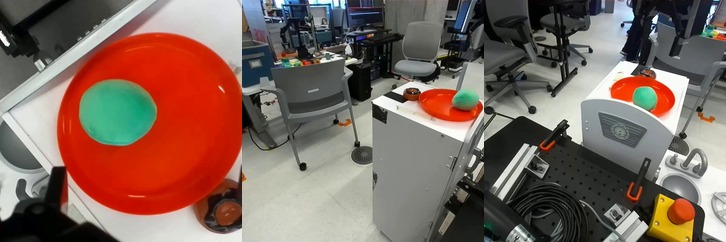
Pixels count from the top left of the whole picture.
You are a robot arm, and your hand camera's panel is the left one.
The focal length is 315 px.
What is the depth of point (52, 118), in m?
0.322
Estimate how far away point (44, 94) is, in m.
0.314
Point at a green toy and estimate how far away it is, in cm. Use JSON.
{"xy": [117, 112], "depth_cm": 26.1}
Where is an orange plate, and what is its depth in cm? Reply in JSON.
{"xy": [187, 160], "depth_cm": 33.1}
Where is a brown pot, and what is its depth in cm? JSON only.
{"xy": [226, 213], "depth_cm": 32.9}
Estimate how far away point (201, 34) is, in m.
0.296
